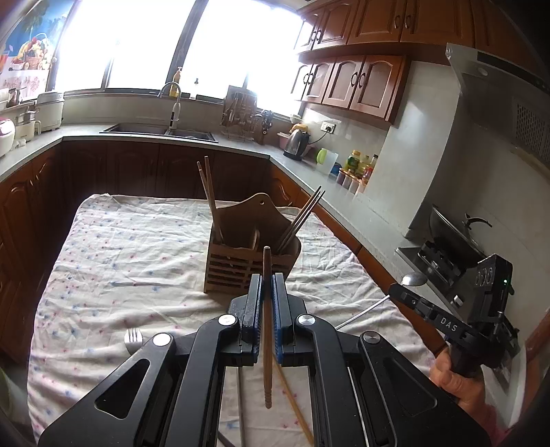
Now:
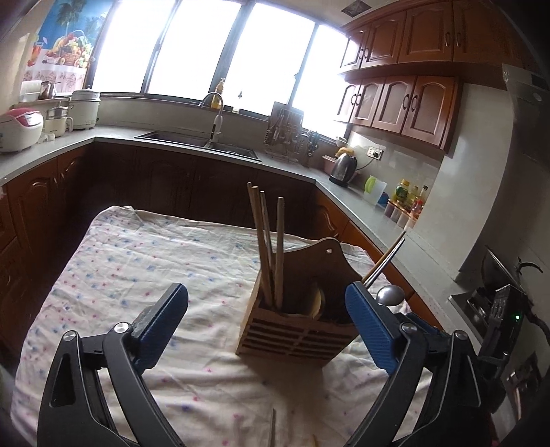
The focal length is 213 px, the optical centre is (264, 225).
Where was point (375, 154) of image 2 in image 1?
[328, 128]
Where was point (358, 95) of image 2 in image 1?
[310, 74]
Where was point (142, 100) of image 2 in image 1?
[103, 95]
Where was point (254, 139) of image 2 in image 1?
[211, 123]
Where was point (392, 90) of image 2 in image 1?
[341, 69]
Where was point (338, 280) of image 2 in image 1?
[271, 224]
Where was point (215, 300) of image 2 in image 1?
[184, 255]
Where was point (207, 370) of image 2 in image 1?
[183, 305]
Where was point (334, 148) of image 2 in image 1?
[288, 125]
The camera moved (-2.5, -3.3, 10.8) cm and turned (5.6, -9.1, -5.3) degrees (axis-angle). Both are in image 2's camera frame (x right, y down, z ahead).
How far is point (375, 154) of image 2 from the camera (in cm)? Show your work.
Same point in image 1: (328, 128)
Lens distortion: too large to triangulate
Depth ≈ 148.8 cm
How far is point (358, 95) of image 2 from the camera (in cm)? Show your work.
Same point in image 1: (310, 74)
Lens distortion: too large to triangulate
Depth ≈ 131.6 cm
